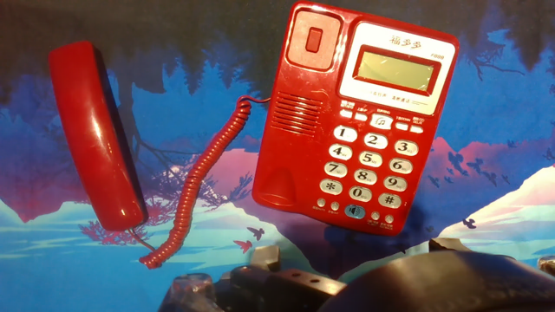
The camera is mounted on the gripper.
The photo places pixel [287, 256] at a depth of 43.0 cm.
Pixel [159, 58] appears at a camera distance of 42.4 cm.
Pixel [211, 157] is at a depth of 41.9 cm.
